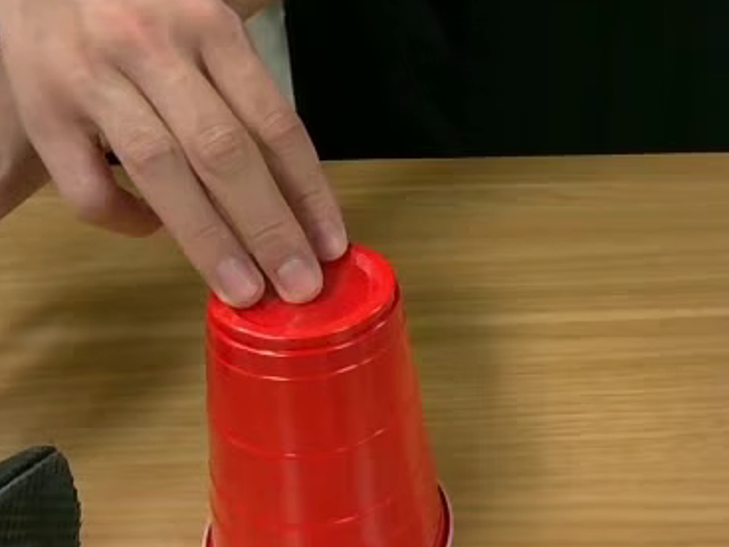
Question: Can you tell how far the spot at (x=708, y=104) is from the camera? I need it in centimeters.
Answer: 88.8 centimeters, roughly.

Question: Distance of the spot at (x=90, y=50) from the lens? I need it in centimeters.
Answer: Its depth is about 25.5 centimeters.

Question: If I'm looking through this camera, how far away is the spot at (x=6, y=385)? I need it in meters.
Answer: 0.410 meters, roughly.

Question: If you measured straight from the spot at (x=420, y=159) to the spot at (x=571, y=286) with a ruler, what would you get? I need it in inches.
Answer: They're about 8.6 inches apart.

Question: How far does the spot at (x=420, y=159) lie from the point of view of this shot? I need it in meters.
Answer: 0.634 meters.

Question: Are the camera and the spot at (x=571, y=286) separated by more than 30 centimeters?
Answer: Yes.

